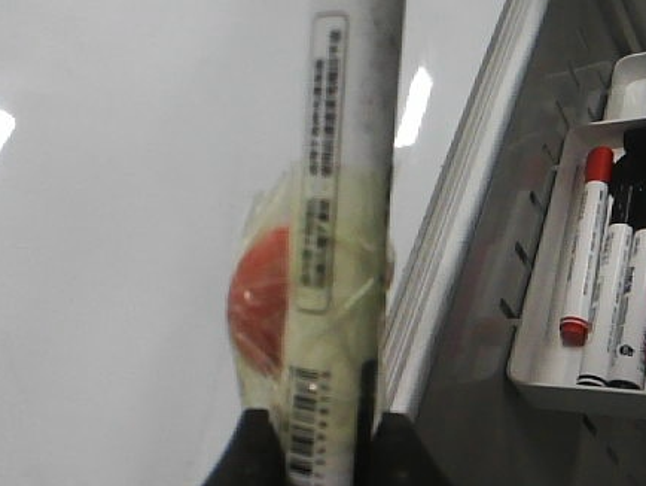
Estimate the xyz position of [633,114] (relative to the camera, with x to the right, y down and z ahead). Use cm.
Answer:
(22.6, -9.4, 53.9)

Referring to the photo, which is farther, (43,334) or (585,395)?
(585,395)

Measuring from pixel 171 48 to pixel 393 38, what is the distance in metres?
0.209

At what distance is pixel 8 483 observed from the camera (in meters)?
0.212

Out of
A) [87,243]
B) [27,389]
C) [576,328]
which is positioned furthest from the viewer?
[576,328]

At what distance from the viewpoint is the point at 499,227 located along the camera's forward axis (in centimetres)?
41.0

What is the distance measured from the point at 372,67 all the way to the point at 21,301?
0.173m

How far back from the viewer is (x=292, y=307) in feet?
0.379

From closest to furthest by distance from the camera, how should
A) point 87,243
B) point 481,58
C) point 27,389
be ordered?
1. point 27,389
2. point 87,243
3. point 481,58

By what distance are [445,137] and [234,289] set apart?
19.6cm

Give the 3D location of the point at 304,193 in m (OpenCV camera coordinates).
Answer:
(-0.003, -0.008, 0.113)

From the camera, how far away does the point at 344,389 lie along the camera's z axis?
11.1 centimetres

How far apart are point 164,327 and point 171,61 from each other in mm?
114

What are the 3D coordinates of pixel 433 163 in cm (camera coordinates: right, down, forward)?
(4.5, -3.2, 29.9)

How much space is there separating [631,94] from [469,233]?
1.124ft

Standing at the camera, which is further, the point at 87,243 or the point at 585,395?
the point at 585,395

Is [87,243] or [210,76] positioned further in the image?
[210,76]

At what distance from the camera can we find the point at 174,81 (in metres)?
0.293

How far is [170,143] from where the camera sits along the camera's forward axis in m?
0.278

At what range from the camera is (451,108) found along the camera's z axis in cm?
31.5

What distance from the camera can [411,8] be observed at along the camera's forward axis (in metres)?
0.340

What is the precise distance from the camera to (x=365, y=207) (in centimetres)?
11.0

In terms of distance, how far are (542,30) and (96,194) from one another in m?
0.220
